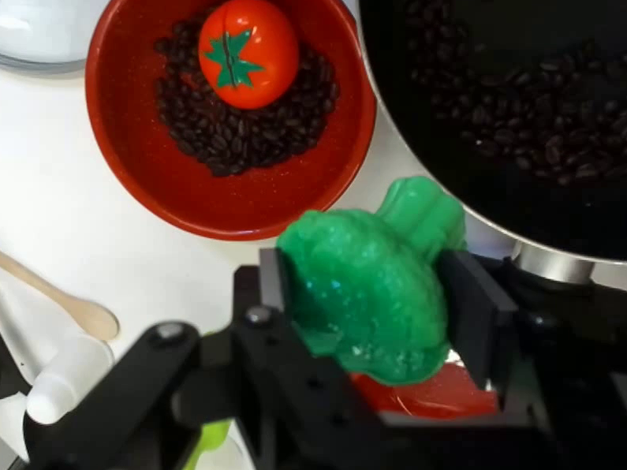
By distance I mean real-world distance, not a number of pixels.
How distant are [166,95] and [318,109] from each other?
9.7 centimetres

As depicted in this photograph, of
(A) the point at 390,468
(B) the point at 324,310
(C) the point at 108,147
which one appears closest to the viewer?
(A) the point at 390,468

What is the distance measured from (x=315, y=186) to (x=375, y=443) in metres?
0.248

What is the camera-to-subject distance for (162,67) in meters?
0.350

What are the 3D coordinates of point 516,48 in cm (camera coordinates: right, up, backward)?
(11.2, 10.4, -33.1)

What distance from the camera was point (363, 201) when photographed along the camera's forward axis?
0.383 m

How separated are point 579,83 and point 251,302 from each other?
271 millimetres

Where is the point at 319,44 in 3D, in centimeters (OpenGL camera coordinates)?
(0.3, 10.6, -32.1)

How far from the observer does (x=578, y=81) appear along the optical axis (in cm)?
33.3

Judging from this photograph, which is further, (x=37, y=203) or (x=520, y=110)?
(x=37, y=203)

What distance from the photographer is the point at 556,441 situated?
9.1cm

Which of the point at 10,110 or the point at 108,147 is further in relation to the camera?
the point at 10,110

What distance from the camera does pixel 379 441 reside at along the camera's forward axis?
85mm

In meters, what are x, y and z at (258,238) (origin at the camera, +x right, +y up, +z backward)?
(-0.032, -0.002, -0.335)

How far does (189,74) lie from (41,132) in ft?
0.411

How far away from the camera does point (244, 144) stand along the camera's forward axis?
0.363 m

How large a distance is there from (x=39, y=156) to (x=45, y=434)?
24.7 cm

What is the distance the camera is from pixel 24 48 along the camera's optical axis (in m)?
0.363

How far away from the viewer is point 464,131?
33.9 centimetres

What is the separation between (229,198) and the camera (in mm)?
365

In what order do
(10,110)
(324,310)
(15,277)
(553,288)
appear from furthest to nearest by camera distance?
(15,277), (10,110), (553,288), (324,310)

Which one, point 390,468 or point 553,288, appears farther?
point 553,288

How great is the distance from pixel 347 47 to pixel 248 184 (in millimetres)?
112
